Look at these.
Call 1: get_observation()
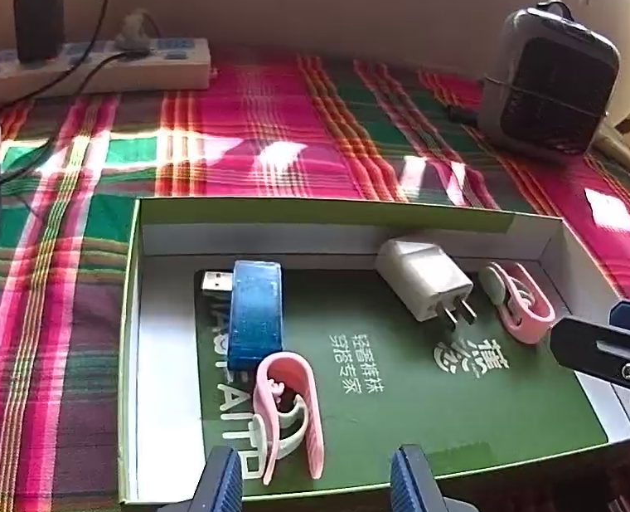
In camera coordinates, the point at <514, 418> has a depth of 21.0 centimetres.
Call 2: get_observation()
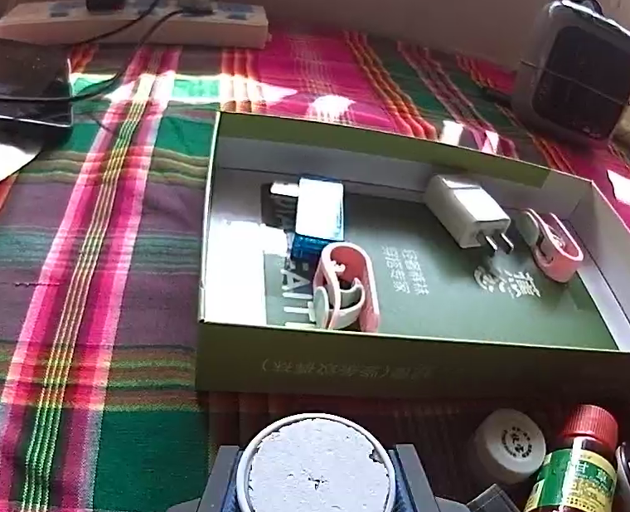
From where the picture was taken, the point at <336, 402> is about 18.0 centimetres away.
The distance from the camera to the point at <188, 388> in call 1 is 19.3 centimetres.
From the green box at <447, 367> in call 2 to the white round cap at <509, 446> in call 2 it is 3.6 centimetres.
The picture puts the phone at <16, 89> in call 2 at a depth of 27.5 centimetres.
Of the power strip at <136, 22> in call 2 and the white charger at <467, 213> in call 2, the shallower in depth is the white charger.
